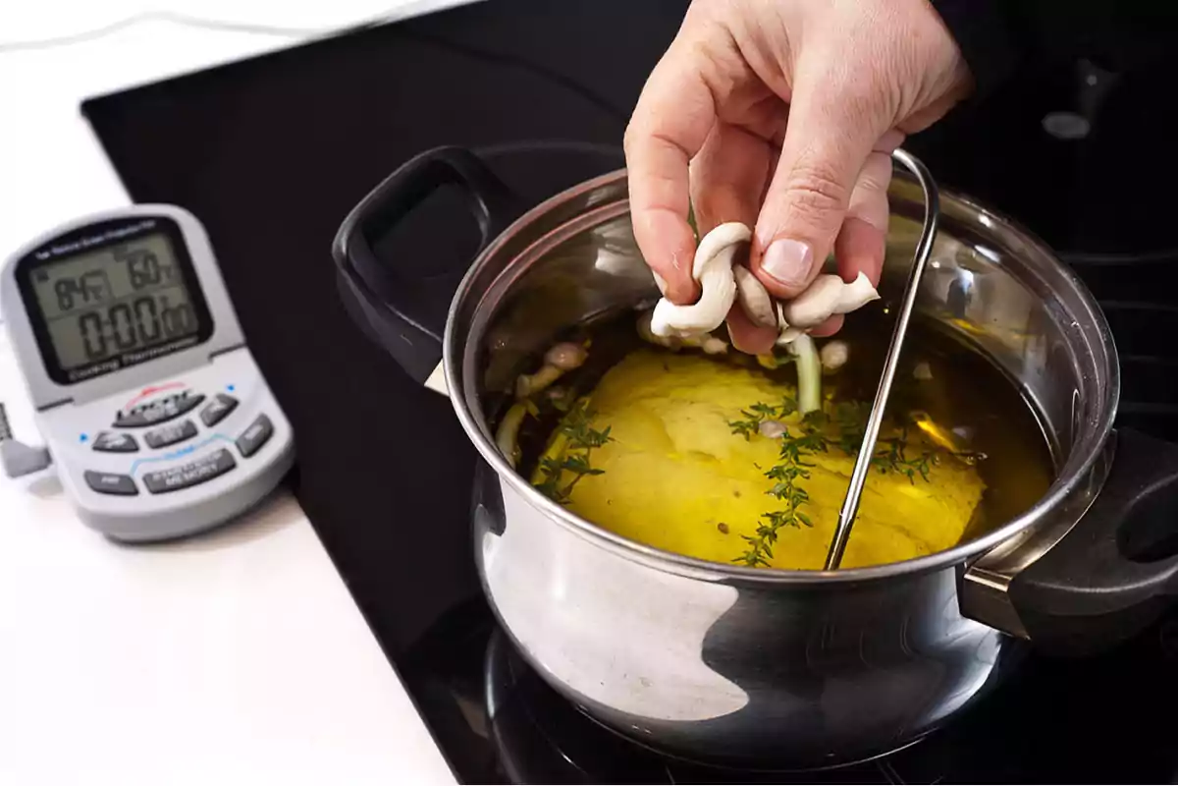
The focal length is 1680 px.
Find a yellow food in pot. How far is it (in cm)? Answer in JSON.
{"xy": [726, 471], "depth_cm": 57.3}
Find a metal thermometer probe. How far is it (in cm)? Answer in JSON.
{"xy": [893, 358], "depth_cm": 56.2}
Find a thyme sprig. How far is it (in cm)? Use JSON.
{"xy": [801, 465], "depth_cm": 57.6}
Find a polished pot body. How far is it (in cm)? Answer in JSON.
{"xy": [734, 645], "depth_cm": 48.5}
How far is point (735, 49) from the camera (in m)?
0.596
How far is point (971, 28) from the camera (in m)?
0.612
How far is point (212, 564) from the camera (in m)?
0.608
